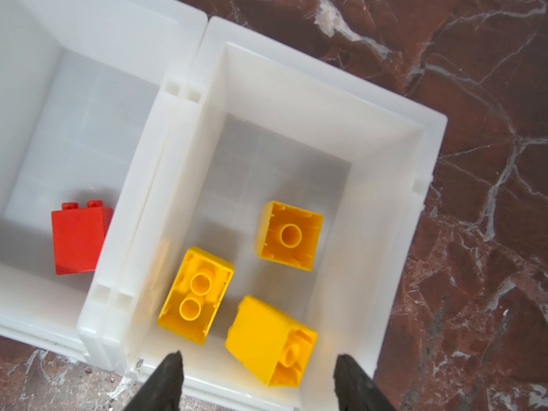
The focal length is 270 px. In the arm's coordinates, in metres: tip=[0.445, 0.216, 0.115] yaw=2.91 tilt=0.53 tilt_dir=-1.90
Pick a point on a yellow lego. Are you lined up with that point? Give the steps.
Yellow lego: pixel (269, 341)
Going straight down, the gripper lands at: (245, 307)
Error right in the picture ≈ 0.013 m
Error up in the picture ≈ -0.017 m
Picture right, in the arm's axes = (cos(yaw), sin(yaw)) = (cos(2.91), sin(2.91)) = (-0.973, 0.230)
Picture up, in the arm's axes = (-sin(yaw), cos(yaw)) = (-0.230, -0.973)
Move = error right * picture right + error up * picture up = 0.013 * (-0.973, 0.230) + (-0.017) * (-0.230, -0.973) = (-0.009, 0.020) m
Goal = tip + move = (0.445, 0.216) + (-0.009, 0.020) = (0.436, 0.236) m
Distance to move = sqrt((-0.009)^2 + 0.020^2) = 0.022 m
Lined up (within 0.02 m)? 0.022 >= 0.02, so no
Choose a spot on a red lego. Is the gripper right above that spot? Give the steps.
Red lego: pixel (81, 225)
Going straight down, the gripper lands at: (245, 307)
Error right in the picture ≈ -0.104 m
Error up in the picture ≈ 0.048 m
Picture right, in the arm's axes = (cos(yaw), sin(yaw)) = (cos(2.91), sin(2.91)) = (-0.973, 0.230)
Picture up, in the arm's axes = (-sin(yaw), cos(yaw)) = (-0.230, -0.973)
Move = error right * picture right + error up * picture up = -0.104 * (-0.973, 0.230) + 0.048 * (-0.230, -0.973) = (0.090, -0.071) m
Goal = tip + move = (0.445, 0.216) + (0.090, -0.071) = (0.535, 0.145) m
Distance to move = sqrt(0.090^2 + (-0.071)^2) = 0.115 m
Lined up (within 0.02 m)? 0.115 >= 0.02, so no
